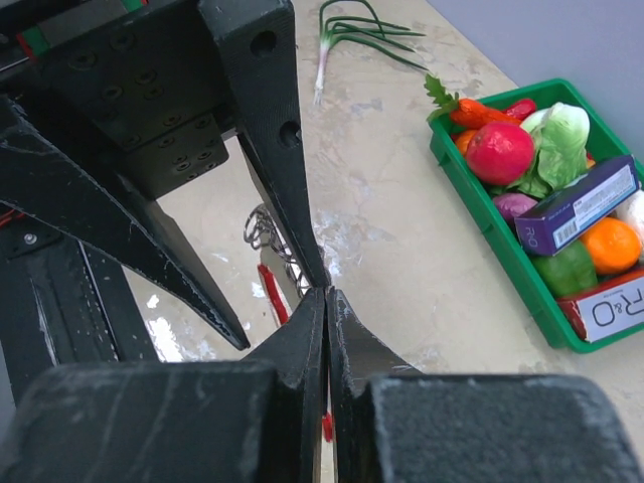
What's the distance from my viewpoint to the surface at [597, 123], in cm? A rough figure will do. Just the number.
58
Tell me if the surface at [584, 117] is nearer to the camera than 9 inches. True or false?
false
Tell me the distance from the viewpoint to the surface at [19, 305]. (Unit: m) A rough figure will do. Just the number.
0.48
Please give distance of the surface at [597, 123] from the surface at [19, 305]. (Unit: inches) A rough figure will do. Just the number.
32
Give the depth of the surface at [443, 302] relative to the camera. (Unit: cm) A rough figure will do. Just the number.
51
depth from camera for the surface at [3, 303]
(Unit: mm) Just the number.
480
